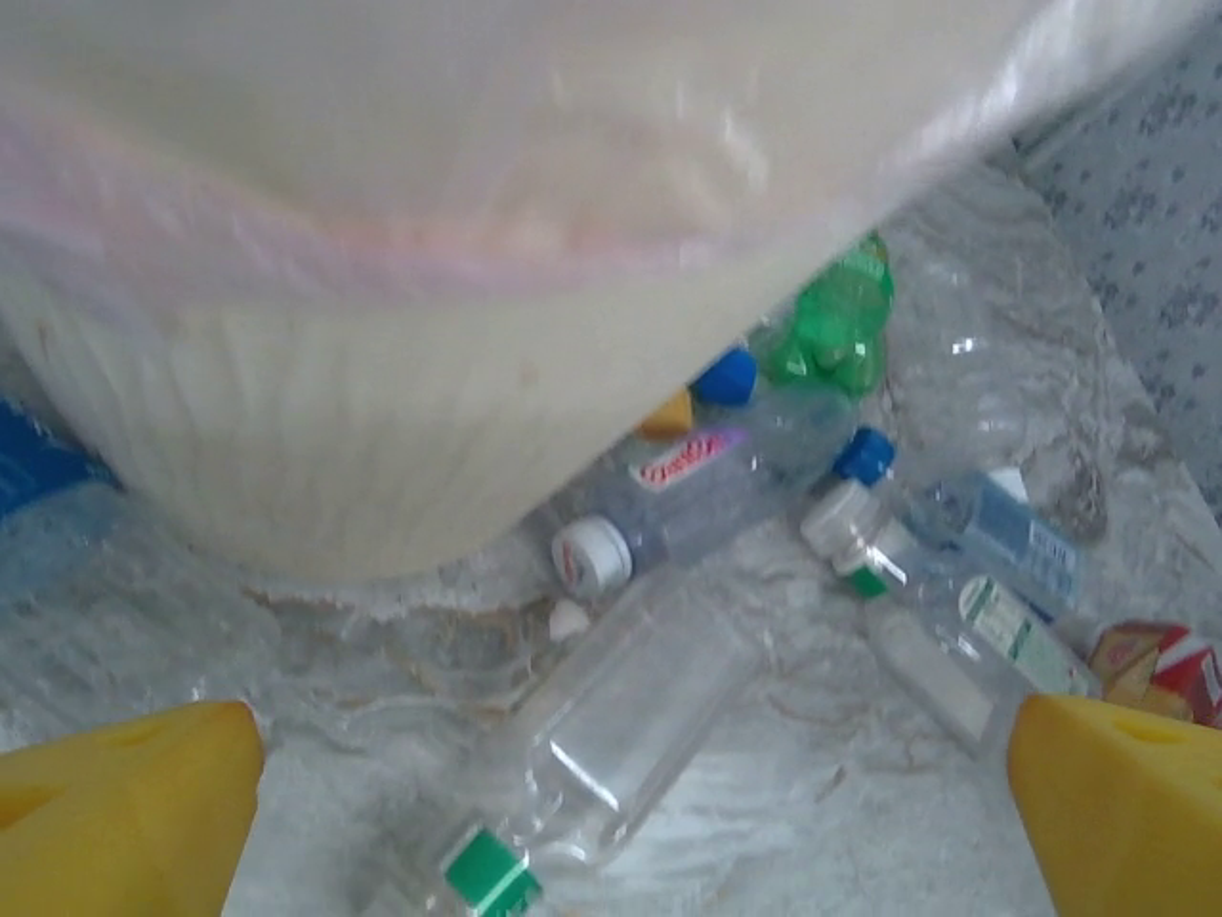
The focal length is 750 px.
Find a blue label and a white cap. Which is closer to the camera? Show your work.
Blue label: pixel (41, 467), depth: about 21.2 cm
White cap: pixel (592, 554), depth: about 29.9 cm
Depths: 21.2 < 29.9
Closer to the camera: blue label
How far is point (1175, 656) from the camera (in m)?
0.41
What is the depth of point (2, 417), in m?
0.22
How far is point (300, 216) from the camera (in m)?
0.09
